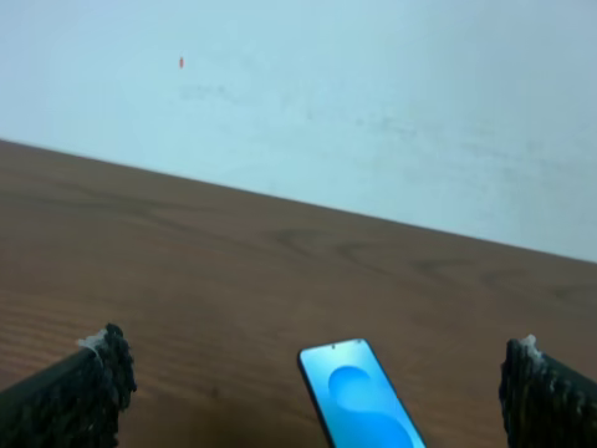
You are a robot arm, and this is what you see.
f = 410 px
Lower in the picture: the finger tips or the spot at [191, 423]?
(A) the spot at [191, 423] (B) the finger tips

(A) the spot at [191, 423]

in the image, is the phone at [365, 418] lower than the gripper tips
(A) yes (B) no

(A) yes

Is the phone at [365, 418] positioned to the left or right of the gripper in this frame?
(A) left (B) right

(B) right

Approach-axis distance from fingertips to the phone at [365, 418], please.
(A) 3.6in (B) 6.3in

(B) 6.3in

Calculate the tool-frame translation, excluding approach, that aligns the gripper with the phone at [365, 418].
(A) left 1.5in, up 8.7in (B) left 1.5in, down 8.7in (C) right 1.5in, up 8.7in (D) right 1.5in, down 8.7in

(D) right 1.5in, down 8.7in

